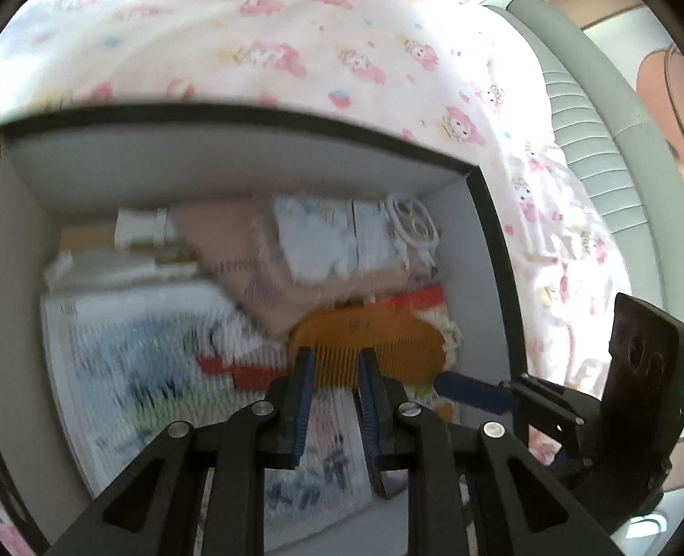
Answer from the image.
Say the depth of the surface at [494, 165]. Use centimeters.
Roughly 38.0cm from the viewpoint.

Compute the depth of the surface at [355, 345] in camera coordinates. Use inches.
Somewhere near 6.0in.

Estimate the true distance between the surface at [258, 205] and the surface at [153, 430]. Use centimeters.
That's roughly 12.8cm.

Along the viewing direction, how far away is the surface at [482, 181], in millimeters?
It's roughly 187mm from the lens.

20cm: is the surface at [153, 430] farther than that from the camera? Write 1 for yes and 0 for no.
0

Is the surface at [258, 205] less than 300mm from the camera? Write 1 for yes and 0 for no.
1

